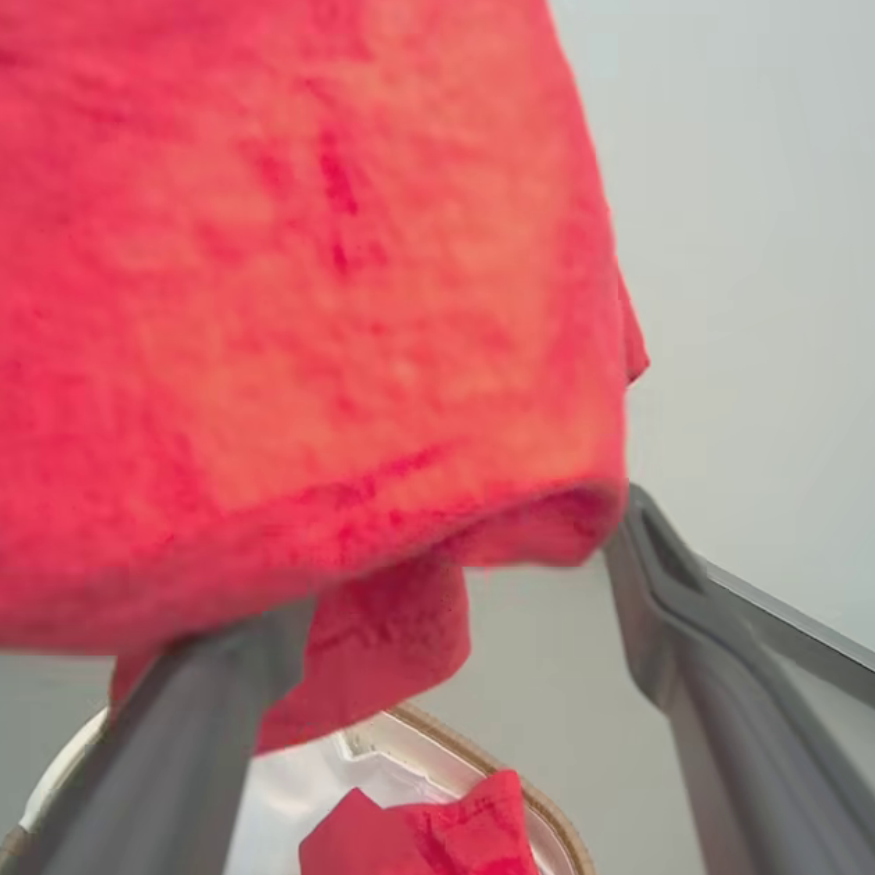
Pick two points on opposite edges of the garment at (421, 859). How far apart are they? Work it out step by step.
Physical span ≈ 12.5 cm
Edge pixels: (299, 863), (532, 857)
Apparent span = √((532 - 299)² + (863 - 857)²) = 233 px
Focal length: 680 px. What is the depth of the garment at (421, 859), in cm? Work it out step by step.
Depth = focal length · physical span / apparent span = 680 · 12.5 / 233 = 36.5 cm
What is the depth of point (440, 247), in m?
0.076
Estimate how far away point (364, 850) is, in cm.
35.3
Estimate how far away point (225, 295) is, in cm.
7.0
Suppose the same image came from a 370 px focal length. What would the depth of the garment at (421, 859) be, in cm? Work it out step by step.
Depth = focal length · physical span / apparent span = 370 · 12.5 / 233 = 19.8 cm
